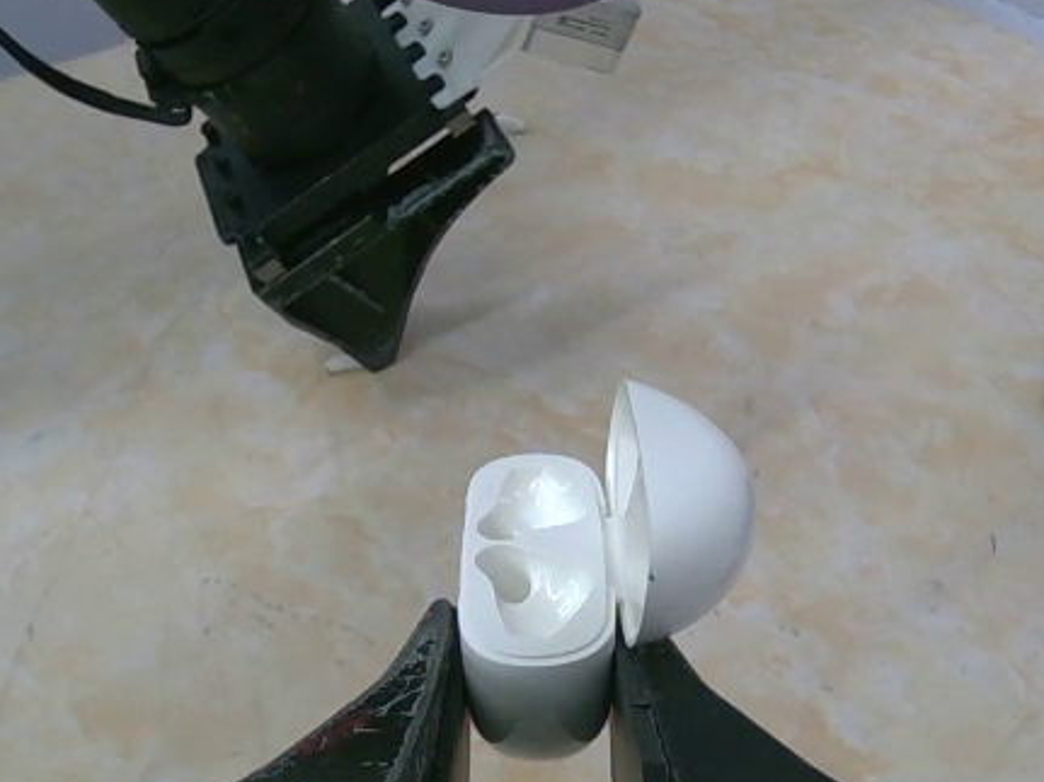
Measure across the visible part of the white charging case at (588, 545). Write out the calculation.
True size ≈ 4.6 cm
Edges: (466, 680), (705, 419)
Apparent size = √((705 - 466)² + (680 - 419)²) = 354 px
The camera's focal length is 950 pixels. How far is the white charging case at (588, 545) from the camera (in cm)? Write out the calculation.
Distance = focal length · true size / apparent size = 950 · 4.6 / 354 = 12.3 cm
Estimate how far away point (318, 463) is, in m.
0.37
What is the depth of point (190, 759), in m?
0.29
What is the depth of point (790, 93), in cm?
54.7
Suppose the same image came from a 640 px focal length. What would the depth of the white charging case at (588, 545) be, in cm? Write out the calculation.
Distance = focal length · true size / apparent size = 640 · 4.6 / 354 = 8.3 cm
